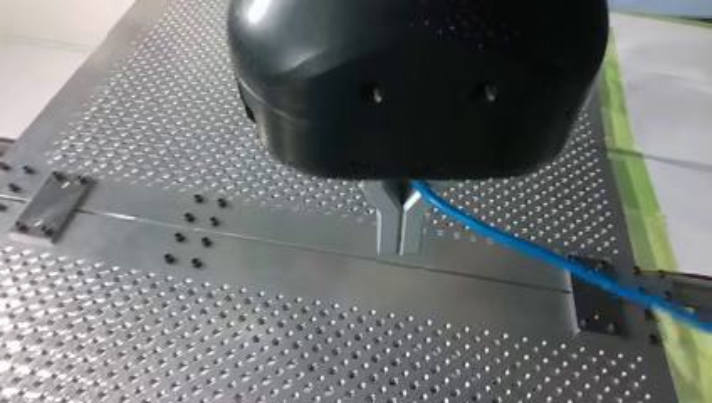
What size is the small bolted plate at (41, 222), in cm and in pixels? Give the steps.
True size ≈ 9.8 cm
Opposite edges: (28, 241), (74, 175)
Size in the image = √((74 − 28)² + (241 − 175)²) = 80 px
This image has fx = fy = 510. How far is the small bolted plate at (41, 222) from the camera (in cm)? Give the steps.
Distance = focal length × true size ÷ size in the image = 510 × 9.8 ÷ 80 = 62.5 cm
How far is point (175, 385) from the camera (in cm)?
47.7
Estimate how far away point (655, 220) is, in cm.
65.8
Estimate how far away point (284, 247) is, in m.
0.584
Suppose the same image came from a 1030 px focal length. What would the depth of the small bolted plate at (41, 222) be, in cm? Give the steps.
Distance = focal length × true size ÷ size in the image = 1030 × 9.8 ÷ 80 = 126.2 cm
